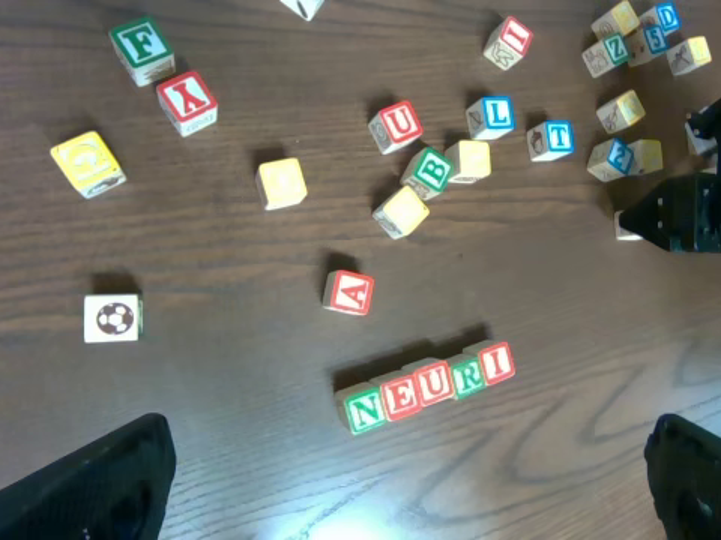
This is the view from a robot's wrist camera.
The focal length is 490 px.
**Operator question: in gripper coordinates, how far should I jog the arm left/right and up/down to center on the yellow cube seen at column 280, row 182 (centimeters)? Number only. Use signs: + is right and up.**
(-9.4, -2.9)

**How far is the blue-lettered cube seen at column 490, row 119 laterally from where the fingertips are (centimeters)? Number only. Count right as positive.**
7.5

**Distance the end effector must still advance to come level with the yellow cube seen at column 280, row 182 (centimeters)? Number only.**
28.5

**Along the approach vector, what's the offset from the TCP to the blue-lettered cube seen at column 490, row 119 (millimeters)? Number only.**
380

